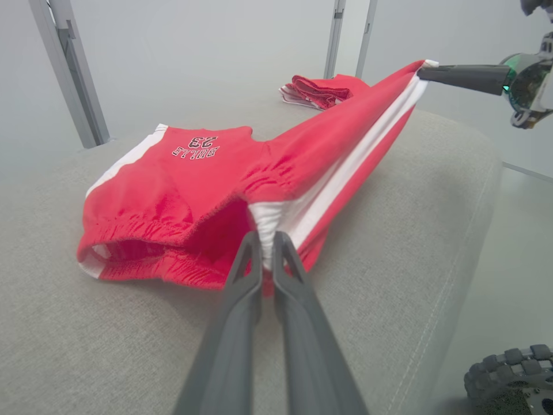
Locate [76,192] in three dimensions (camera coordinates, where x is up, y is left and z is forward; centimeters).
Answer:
(1.6, 21.5, 29.8)

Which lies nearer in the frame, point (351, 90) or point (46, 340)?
point (46, 340)

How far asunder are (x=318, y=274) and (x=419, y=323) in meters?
0.083

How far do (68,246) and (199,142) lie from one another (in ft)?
0.650

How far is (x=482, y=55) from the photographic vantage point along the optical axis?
3.272 ft

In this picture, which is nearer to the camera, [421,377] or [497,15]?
[421,377]

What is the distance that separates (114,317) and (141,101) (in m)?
0.694

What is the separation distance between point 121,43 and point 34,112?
0.244m

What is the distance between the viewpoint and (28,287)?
7.82 inches

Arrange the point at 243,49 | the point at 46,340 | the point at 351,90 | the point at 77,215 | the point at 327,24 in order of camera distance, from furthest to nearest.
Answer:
1. the point at 327,24
2. the point at 243,49
3. the point at 351,90
4. the point at 77,215
5. the point at 46,340

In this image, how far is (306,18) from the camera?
41.68 inches

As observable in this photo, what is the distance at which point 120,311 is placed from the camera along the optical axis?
0.188 meters

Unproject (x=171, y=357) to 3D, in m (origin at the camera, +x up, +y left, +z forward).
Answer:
(-0.093, 0.065, 0.169)

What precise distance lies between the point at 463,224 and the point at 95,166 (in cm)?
43.8

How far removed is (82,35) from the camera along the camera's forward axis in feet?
1.919

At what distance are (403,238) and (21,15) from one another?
738 millimetres

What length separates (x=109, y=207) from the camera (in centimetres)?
20.2

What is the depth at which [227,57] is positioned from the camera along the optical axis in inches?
34.55

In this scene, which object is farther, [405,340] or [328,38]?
[328,38]

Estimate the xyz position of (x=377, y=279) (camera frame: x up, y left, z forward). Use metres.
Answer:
(-0.063, -0.088, 0.241)

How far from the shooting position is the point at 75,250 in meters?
0.230

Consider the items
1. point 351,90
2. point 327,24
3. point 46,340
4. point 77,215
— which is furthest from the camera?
point 327,24

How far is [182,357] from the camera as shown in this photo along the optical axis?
6.71 inches
